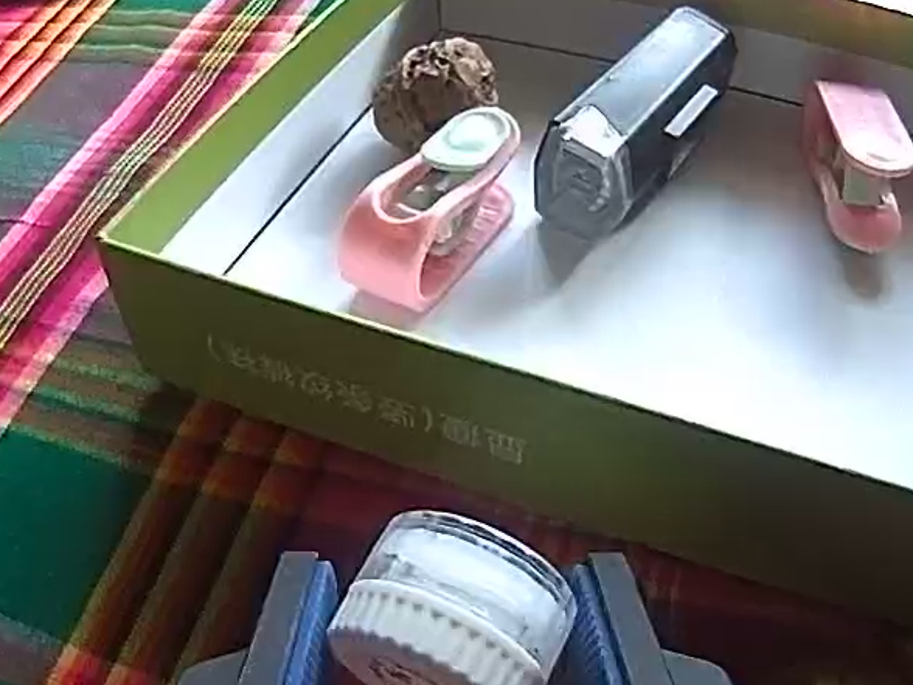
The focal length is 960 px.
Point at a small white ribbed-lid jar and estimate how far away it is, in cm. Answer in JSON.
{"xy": [452, 620], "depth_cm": 10.2}
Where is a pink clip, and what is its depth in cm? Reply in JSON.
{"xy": [857, 143], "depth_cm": 18.5}
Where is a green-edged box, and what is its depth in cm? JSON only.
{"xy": [729, 389], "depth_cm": 17.4}
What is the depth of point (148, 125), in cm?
24.5
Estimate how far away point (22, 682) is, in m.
0.14
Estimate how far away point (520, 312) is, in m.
0.19
